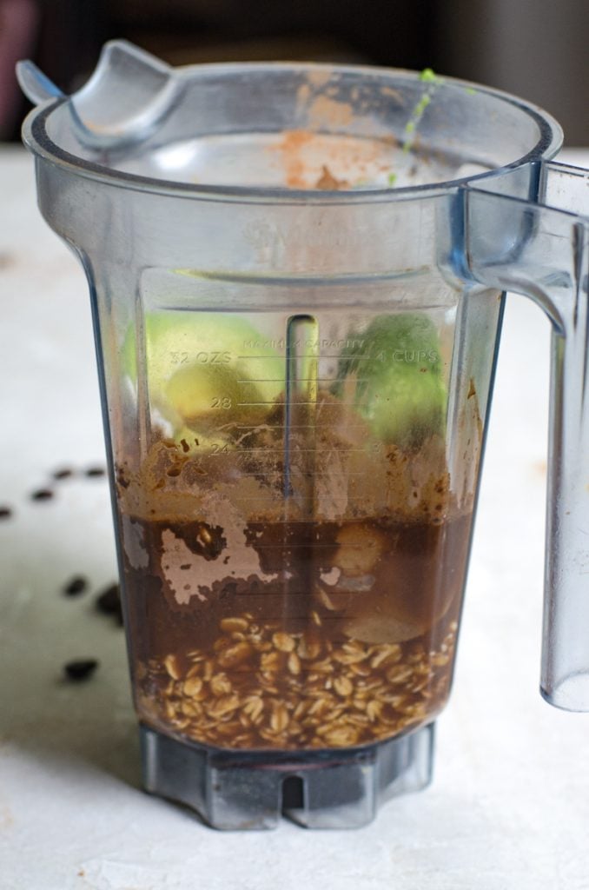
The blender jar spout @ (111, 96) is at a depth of 20.3 inches.
